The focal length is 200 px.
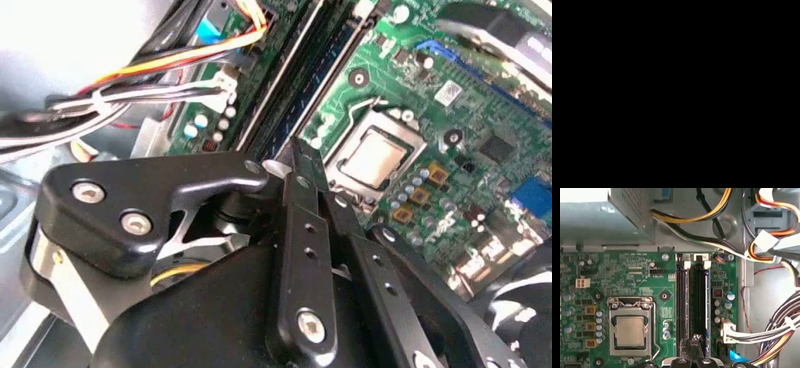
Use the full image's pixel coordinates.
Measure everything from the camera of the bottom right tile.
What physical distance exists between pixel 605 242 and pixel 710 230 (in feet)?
0.393

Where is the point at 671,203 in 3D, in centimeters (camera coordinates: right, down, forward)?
(-1.0, -8.8, 23.1)

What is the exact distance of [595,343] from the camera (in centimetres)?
21.9

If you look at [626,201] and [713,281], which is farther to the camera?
[713,281]

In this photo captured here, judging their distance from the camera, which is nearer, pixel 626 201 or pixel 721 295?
pixel 626 201

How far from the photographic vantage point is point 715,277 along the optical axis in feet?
0.735

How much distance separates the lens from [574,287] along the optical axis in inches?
8.57

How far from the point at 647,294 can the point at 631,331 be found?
44 millimetres

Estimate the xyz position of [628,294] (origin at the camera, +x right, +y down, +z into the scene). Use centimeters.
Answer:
(-5.8, 1.8, 22.4)

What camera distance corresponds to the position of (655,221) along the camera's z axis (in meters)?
0.231

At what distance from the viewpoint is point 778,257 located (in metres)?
0.192

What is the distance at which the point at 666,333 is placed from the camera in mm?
217

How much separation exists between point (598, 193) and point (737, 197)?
7.57 inches

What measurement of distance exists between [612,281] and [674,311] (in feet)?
0.256

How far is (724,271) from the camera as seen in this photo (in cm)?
22.4

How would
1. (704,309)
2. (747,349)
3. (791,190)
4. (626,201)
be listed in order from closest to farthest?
(626,201), (791,190), (704,309), (747,349)

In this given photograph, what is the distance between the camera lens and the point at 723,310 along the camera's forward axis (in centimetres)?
22.1
